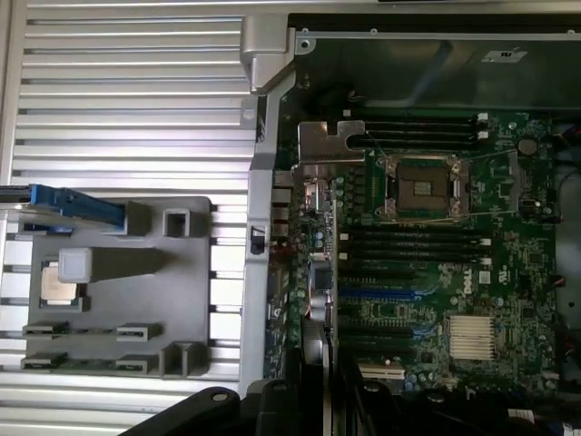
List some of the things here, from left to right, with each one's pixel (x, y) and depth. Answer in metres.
CPU processor chip: [54, 292]; 0.406 m
blue plastic part: [65, 202]; 0.296 m
blue plastic part: [358, 292]; 0.388 m
blue plastic part: [418, 334]; 0.380 m
CPU processor chip: [419, 187]; 0.393 m
green motherboard: [446, 249]; 0.387 m
silver heatsink: [471, 337]; 0.372 m

